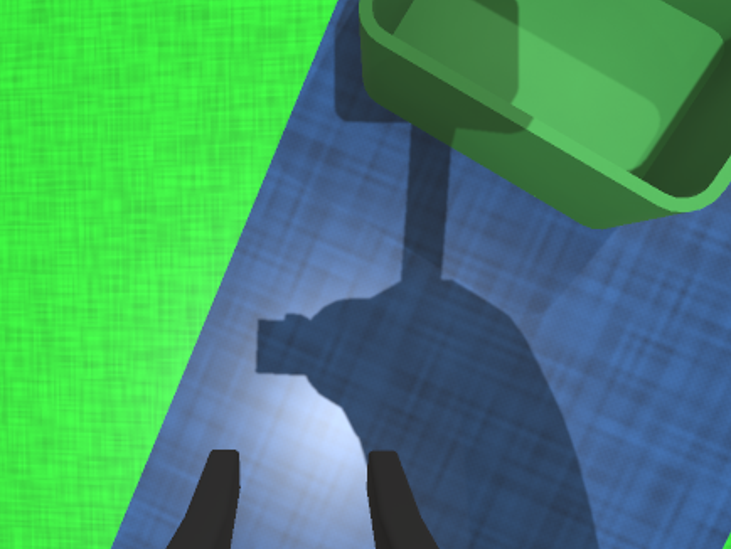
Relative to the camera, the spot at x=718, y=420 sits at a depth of 26.2 cm.
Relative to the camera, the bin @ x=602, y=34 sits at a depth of 26.0 cm.
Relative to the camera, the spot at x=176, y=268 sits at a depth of 26.7 cm.
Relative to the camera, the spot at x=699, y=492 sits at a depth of 26.2 cm.
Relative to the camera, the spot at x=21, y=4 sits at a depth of 26.8 cm.
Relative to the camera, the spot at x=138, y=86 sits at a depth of 26.7 cm.
